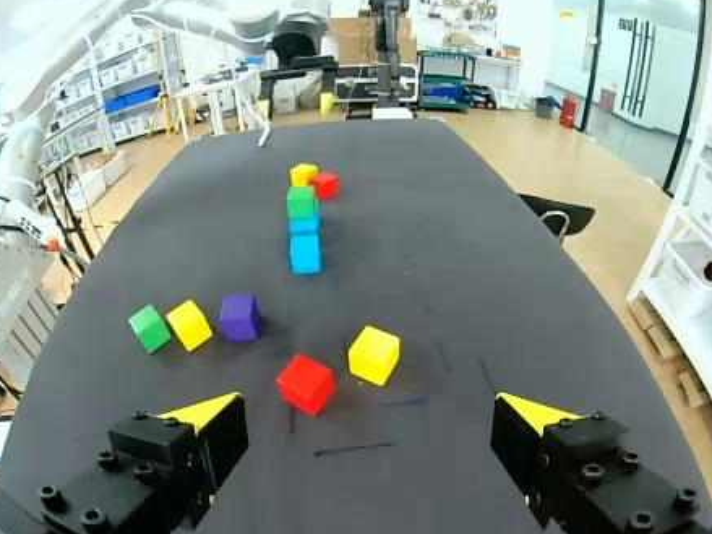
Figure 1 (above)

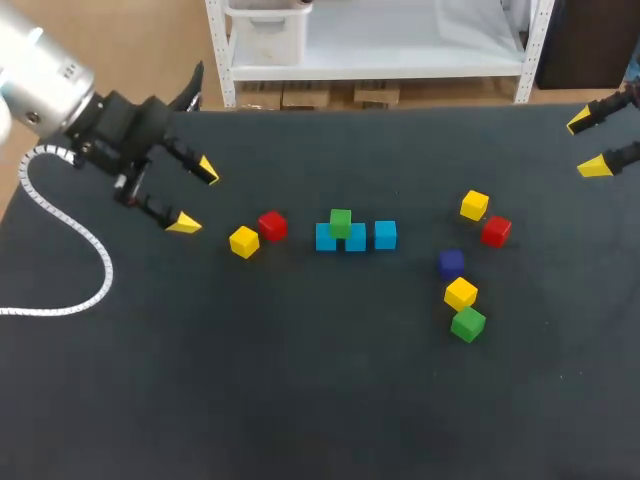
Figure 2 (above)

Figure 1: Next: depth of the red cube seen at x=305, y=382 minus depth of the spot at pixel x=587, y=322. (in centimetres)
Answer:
-5.9
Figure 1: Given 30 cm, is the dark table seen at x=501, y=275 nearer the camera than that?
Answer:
No
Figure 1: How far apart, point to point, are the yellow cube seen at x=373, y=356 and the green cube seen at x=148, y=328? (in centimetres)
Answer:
21.3
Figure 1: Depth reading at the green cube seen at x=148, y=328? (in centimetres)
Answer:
27.9
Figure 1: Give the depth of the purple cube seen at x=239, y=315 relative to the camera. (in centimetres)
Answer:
28.8
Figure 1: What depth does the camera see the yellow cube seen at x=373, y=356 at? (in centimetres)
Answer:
25.1
